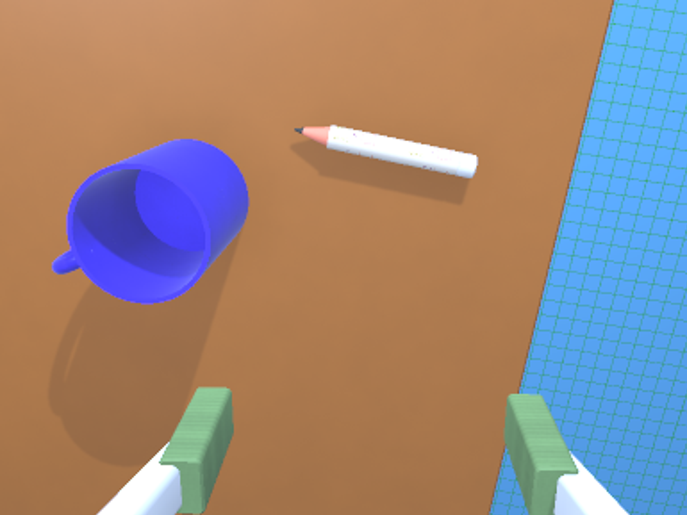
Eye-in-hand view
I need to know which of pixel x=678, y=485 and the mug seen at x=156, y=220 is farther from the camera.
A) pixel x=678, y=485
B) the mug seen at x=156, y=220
A
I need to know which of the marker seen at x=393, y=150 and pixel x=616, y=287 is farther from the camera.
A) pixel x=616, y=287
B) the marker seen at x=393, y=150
A
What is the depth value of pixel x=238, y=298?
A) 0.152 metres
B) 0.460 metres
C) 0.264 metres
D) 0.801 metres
B
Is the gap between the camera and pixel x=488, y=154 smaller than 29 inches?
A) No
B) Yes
B
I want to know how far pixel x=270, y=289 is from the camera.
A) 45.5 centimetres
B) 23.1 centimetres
A
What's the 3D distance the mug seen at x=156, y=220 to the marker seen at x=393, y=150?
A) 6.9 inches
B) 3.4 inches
A
